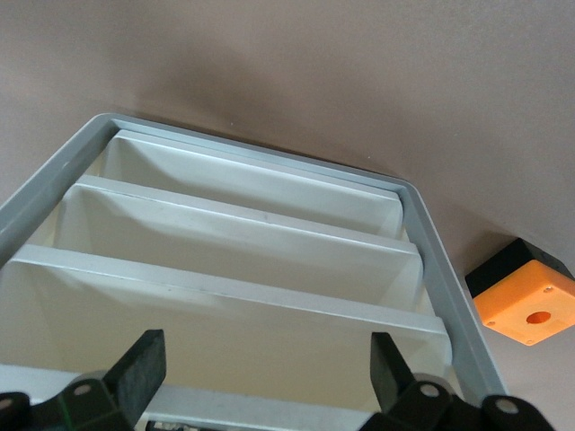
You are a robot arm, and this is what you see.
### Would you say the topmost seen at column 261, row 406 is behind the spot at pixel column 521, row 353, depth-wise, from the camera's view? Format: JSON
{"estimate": false}

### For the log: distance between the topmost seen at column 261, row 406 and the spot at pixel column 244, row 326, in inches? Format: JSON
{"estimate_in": 2.6}

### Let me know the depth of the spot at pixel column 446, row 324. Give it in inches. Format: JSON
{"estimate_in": 8.7}

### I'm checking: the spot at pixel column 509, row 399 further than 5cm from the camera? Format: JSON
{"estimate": true}

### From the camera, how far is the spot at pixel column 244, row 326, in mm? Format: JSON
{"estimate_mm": 213}

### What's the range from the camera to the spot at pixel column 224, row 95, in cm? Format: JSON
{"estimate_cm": 28.7}

